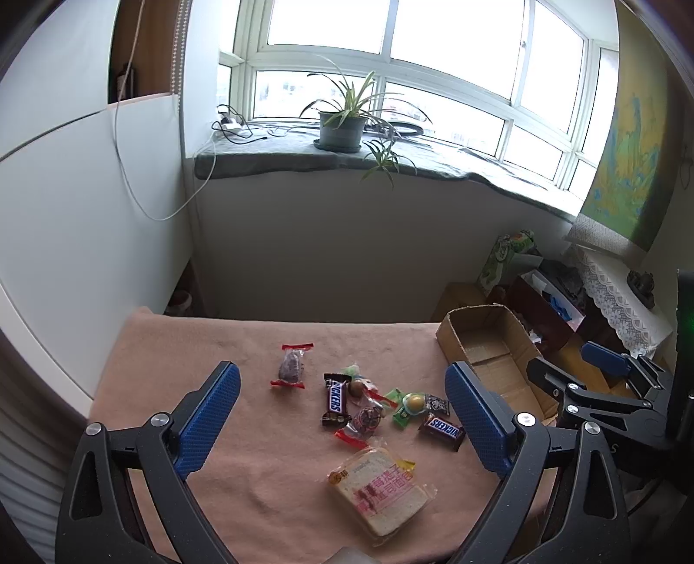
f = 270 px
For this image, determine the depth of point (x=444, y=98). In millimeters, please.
Approximately 1219 mm.
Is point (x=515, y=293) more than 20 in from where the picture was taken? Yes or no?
yes
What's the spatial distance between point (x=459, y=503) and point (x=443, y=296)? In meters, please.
Around 0.914 m.
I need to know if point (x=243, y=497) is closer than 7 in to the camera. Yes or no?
no
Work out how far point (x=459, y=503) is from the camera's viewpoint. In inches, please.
9.6 in.
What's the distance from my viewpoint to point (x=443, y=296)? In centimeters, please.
Somewhere near 108.8 cm.
